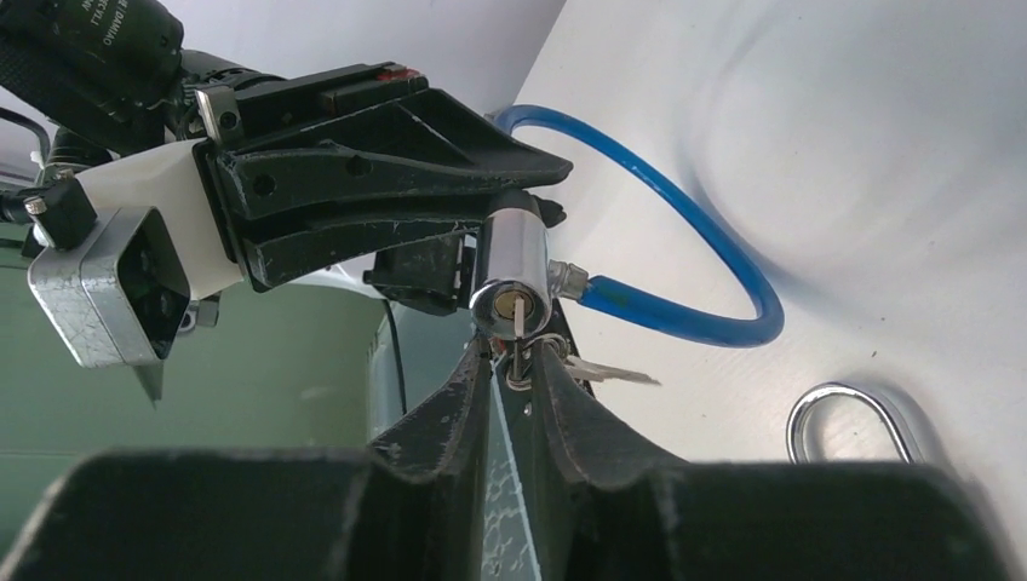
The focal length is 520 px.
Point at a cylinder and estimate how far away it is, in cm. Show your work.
Pixel: (511, 266)
Edge pixels: (476, 265), (546, 265)
Size in pixels = 546 - 476 = 70 px
True size ≈ 2.1 cm
Depth = focal length × true size / size in pixels = 520 × 2.1 / 70 = 15.6 cm
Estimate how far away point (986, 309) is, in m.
0.206
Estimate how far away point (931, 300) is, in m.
0.222
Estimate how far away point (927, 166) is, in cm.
23.4
